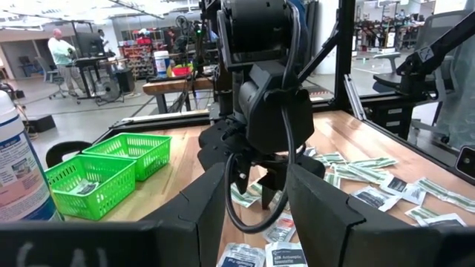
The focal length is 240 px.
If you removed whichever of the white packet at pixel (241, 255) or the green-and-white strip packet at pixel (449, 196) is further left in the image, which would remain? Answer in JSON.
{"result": "the green-and-white strip packet"}

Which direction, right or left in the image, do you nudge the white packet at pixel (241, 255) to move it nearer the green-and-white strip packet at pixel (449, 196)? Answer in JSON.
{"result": "right"}

